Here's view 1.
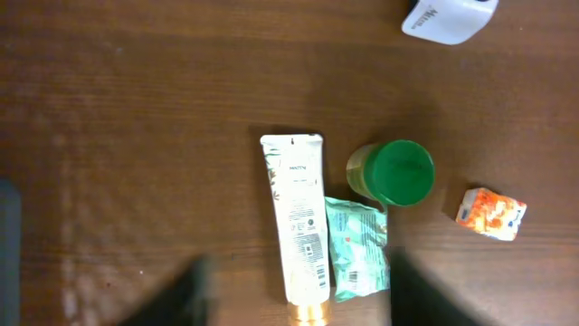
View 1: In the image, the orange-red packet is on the right.
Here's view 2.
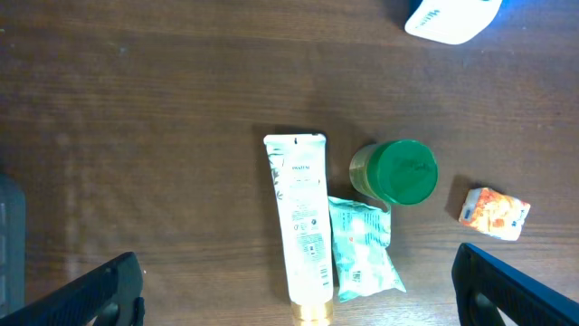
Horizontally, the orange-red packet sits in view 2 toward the right.
